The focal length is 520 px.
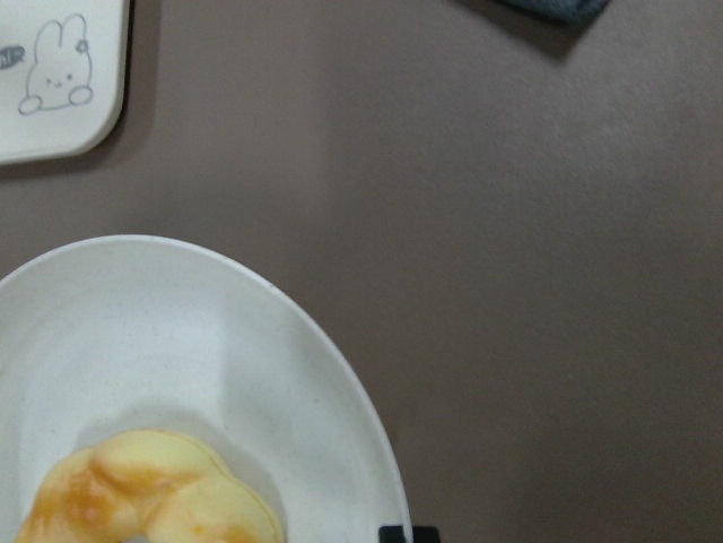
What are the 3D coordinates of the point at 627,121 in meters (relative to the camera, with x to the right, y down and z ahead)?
(0.112, -0.063, 0.222)

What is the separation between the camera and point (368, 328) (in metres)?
0.237

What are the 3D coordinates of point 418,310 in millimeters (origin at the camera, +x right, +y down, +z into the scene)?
(25, 18, 235)

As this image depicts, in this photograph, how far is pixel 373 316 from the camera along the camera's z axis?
0.238 metres

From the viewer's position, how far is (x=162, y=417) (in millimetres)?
191

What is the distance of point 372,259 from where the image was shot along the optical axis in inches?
9.60

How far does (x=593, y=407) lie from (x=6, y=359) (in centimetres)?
22.8

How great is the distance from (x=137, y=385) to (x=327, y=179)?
0.126 meters

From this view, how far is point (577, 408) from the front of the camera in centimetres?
21.3

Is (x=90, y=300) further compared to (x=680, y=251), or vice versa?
(x=680, y=251)

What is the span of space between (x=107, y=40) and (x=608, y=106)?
0.260 m

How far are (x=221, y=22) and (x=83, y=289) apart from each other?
0.172 m

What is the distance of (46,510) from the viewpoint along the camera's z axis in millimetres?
174

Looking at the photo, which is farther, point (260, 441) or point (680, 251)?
point (680, 251)

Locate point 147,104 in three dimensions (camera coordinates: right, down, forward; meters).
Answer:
(-0.121, -0.093, 0.293)

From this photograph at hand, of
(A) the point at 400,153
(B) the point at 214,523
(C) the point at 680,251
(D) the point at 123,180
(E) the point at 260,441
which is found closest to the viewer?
(B) the point at 214,523

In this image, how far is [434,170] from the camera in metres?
0.243

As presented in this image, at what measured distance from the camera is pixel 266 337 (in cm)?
18.4

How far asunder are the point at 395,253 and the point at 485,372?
66 mm

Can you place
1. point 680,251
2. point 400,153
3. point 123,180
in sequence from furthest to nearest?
point 123,180
point 400,153
point 680,251

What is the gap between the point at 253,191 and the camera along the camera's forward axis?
0.872 ft

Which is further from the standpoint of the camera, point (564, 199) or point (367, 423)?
point (564, 199)

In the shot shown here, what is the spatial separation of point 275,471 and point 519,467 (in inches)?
3.99
